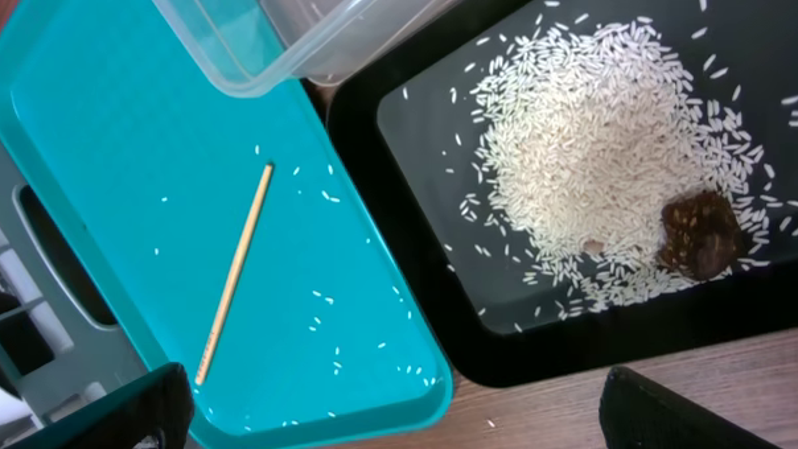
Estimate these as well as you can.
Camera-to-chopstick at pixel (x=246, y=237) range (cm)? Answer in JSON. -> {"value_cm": 32.3}
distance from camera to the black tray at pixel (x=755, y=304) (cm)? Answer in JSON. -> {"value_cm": 20.7}
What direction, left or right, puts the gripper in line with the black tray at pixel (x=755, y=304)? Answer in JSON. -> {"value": "right"}
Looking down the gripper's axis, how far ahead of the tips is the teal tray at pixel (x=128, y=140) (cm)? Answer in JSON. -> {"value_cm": 26.6}
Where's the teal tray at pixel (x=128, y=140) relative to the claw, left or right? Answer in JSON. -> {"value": "left"}
